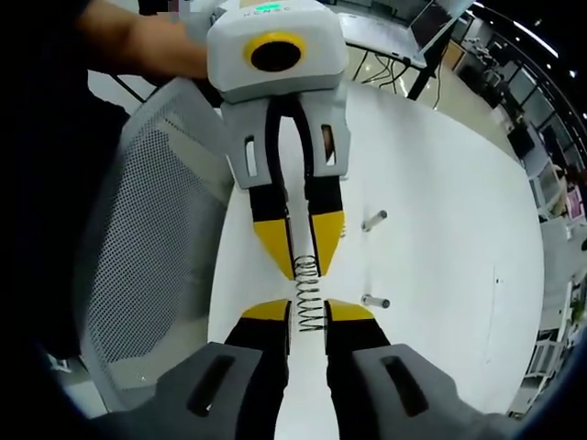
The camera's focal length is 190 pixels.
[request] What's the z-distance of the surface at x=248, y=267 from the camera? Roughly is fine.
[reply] Around 248 mm
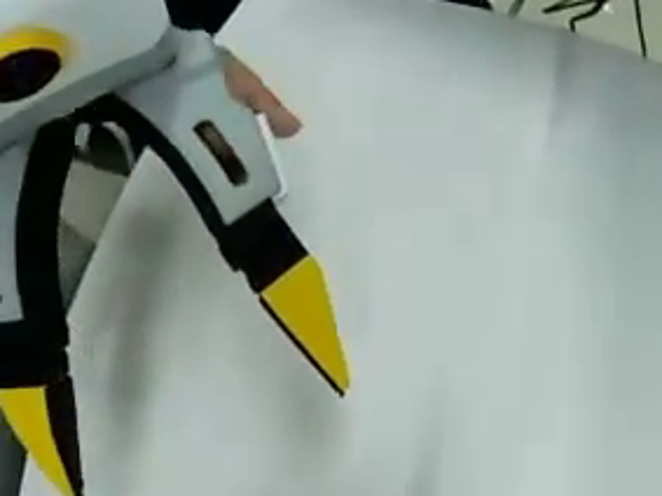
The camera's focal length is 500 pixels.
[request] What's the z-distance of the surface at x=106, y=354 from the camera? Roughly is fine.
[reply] Around 240 mm
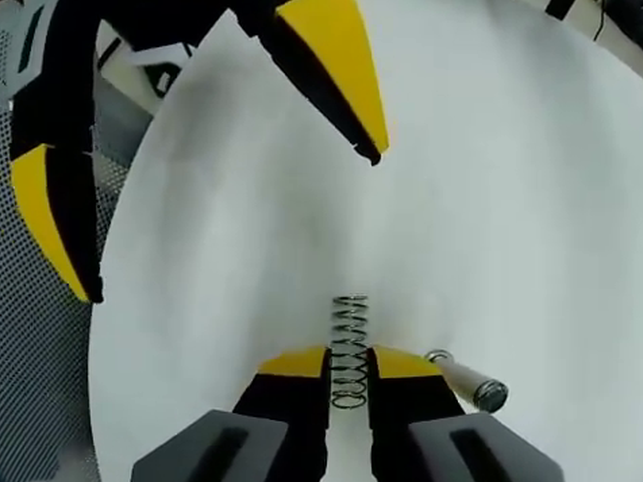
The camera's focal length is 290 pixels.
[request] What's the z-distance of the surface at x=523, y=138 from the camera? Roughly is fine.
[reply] Around 148 mm
